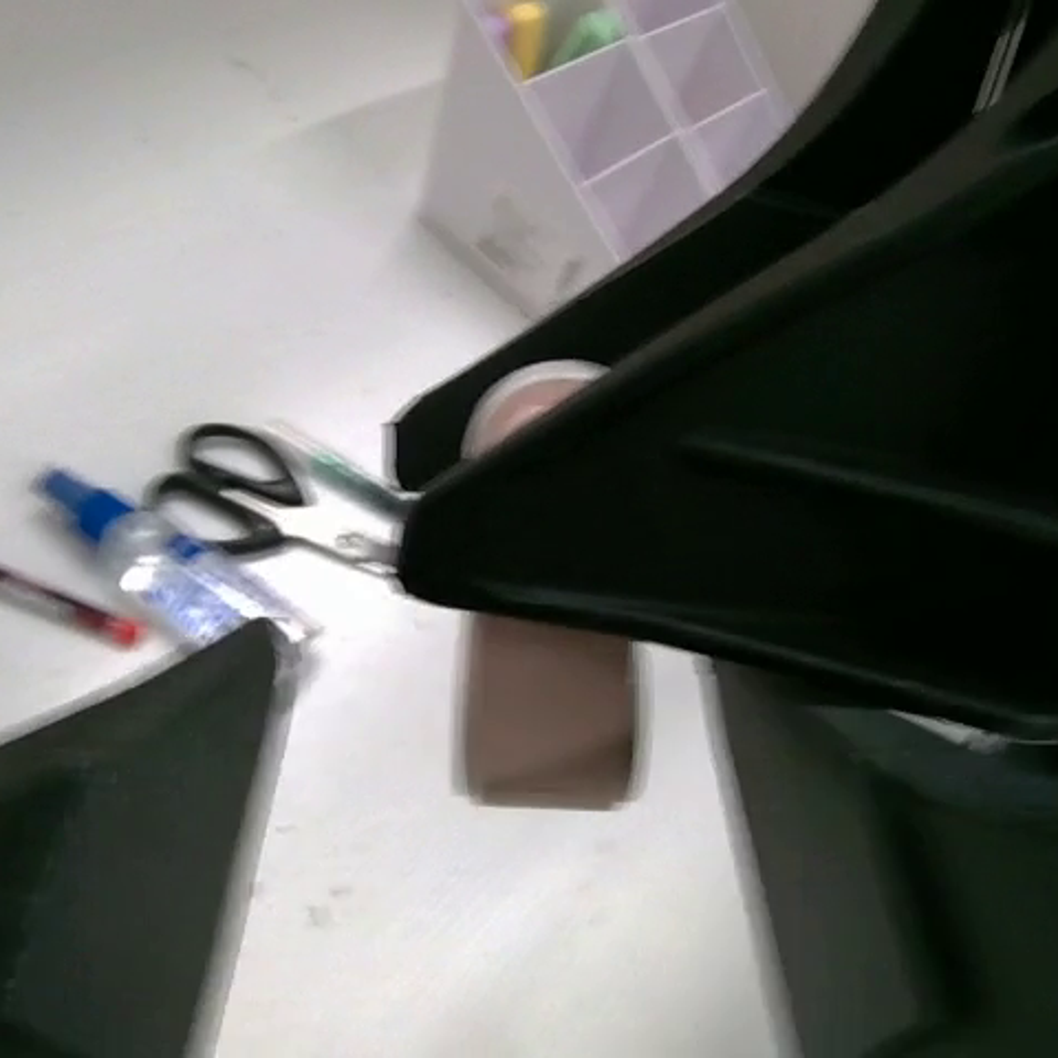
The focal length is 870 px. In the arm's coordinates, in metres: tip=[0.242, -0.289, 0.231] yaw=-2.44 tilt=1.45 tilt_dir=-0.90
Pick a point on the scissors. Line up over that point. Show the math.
Scissors: at (270, 512)
Spot straight below the gripper: (494, 635)
Gap right in the picture ≈ -0.055 m
Gap up in the picture ≈ 0.151 m
Picture right, in the arm's axes = (cos(yaw), sin(yaw)) = (cos(-2.44), sin(-2.44)) = (-0.764, -0.645)
Picture up, in the arm's axes = (-sin(yaw), cos(yaw)) = (0.645, -0.764)
Move = gap right * picture right + gap up * picture up = -0.055 * (-0.764, -0.645) + 0.151 * (0.645, -0.764) = (0.139, -0.080) m
Goal = tip + move = (0.242, -0.289) + (0.139, -0.080) = (0.381, -0.369) m
Distance to move = sqrt(0.139^2 + (-0.080)^2) = 0.160 m
Already lined up (within 0.02 m)? 0.160 >= 0.02, so no
